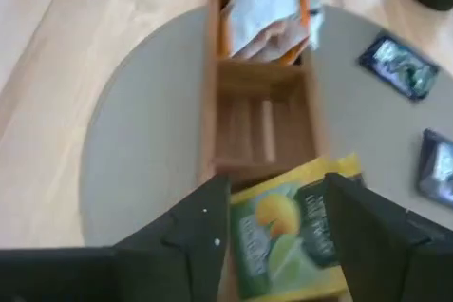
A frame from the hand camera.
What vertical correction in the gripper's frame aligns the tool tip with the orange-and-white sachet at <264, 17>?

0.056 m up.

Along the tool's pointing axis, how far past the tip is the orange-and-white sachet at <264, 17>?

0.119 m.

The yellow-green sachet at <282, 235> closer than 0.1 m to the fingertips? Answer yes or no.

Yes.

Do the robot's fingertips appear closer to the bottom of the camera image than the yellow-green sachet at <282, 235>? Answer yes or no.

No.

